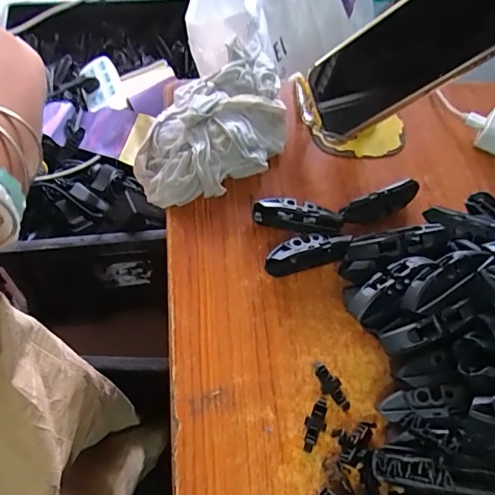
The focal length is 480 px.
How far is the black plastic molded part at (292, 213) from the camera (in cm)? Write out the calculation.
Edge pixels: (252, 206), (344, 223)
Actual size ≈ 7.5 cm
Size in pixels = √((344 − 252)² + (223 − 206)²) = 94 px
Distance from the camera = focal length × actual size ÷ size in pixels = 480 × 7.5 ÷ 94 = 38.3 cm
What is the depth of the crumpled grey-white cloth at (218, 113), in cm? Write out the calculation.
Edge pixels: (146, 197), (279, 78)
Actual size ≈ 15.8 cm
Size in pixels = √((279 − 146)² + (197 − 78)²) = 178 px
Distance from the camera = focal length × actual size ÷ size in pixels = 480 × 15.8 ÷ 178 = 42.6 cm
